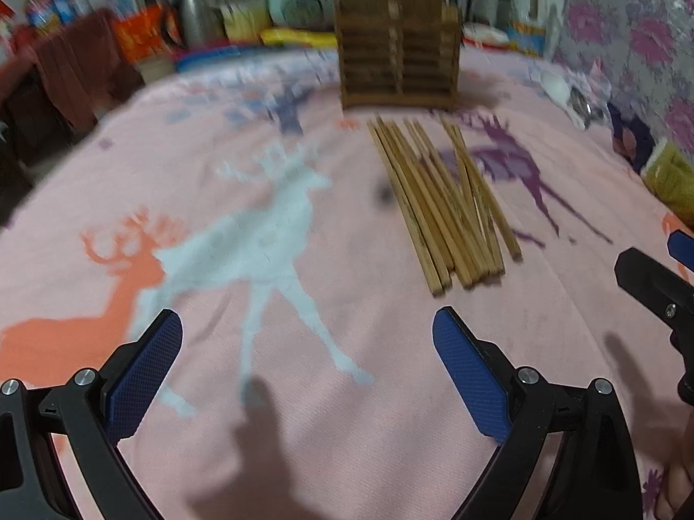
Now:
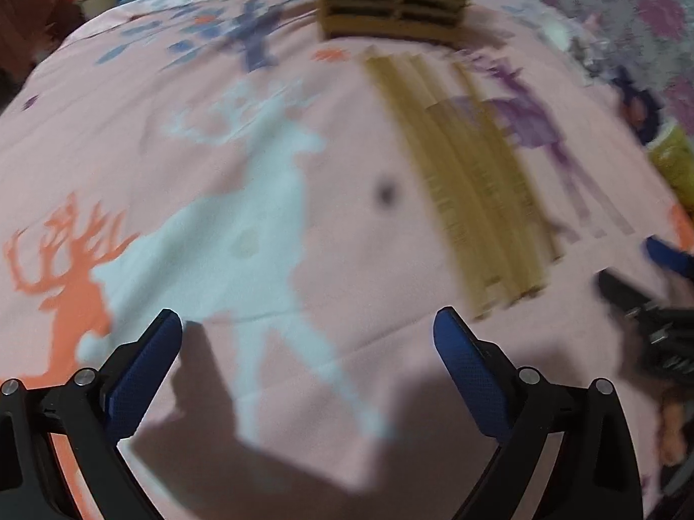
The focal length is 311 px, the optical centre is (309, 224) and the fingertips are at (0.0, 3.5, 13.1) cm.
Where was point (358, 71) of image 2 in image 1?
[365, 134]
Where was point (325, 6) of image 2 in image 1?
[342, 85]
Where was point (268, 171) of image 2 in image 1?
[287, 199]
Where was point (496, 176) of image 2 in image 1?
[466, 201]
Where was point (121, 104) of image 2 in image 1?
[186, 154]
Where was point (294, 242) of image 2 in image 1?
[299, 240]
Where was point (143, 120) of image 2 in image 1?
[203, 166]
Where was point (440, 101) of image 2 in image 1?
[429, 152]
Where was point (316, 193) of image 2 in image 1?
[319, 213]
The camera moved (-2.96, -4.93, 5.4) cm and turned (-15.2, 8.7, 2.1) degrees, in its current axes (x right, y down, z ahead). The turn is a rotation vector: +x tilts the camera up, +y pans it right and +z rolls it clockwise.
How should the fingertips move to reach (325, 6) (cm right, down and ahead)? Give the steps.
Same point in image 1: (342, 85)
Lens distortion: large, but it mostly cancels out here
Without the rotation = (342, 85) rotated by (15.2, -8.7, -2.1) degrees = (288, -30)
Disparity in x = 288 - 325 = -37 px
Pixels from centre = 288 - 309 = -21 px
Depth = (focal length × move right - pixels from centre × move ahead) / disparity = (311 × (-2.96) - (-21) × 5.4) / (-37) = (-920.56 - (-113.4)) / (-37) = -807.16 / (-37) = 21.8 cm
Right of the camera ≈ 1.4 cm
Down from the camera ≈ -18.6 cm
Offset = (right, down, depth) - fingertips = (1.4, -18.6, 21.8) - (0.0, 3.5, 13.1) = (1.4, -22.1, 8.7) cm
If I closed now, would that point be between the fingertips? no
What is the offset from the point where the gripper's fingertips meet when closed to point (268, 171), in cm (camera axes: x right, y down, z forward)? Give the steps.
Same point in image 1: (287, 199)
Lens distortion: small
Without the rotation = (287, 199) rotated by (15.2, -8.7, -2.1) degrees = (233, 112)
Disparity in y = 112 - 171 = -59 px
Pixels from centre = 112 - 224 = -112 px
Depth = (focal length × move down - pixels from centre × move ahead) / disparity = (311 × (-4.93) - (-112) × 5.4) / (-59) = (-1533.23 - (-604.8)) / (-59) = -928.43 / (-59) = 15.7 cm
Right of the camera = (x - centre x) × depth / focal length = (268 - 309) × 15.7 / 311 = -2.1 cm
Down from the camera = (y - centre y) × depth / focal length = (171 - 224) × 15.7 / 311 = -2.7 cm
Offset = (right, down, depth) - fingertips = (-2.1, -2.7, 15.7) - (0.0, 3.5, 13.1) = (-2.1, -6.2, 2.6) cm
If I closed now, would that point be between the fingertips? no
